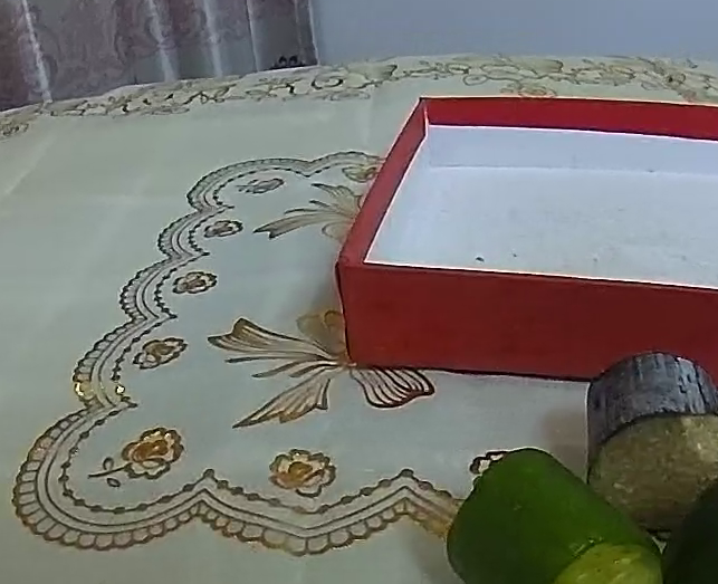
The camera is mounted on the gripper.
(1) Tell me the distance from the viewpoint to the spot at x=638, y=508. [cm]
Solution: About 17.9 cm
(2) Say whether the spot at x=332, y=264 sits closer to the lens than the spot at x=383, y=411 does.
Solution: No
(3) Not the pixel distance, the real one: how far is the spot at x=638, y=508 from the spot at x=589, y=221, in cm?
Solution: About 18.1 cm
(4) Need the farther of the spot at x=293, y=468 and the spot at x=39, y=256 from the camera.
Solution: The spot at x=39, y=256
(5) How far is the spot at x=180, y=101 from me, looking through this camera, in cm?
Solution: About 57.8 cm
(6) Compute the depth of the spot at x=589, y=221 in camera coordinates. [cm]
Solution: About 33.9 cm
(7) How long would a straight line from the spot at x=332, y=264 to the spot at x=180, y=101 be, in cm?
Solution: About 30.5 cm
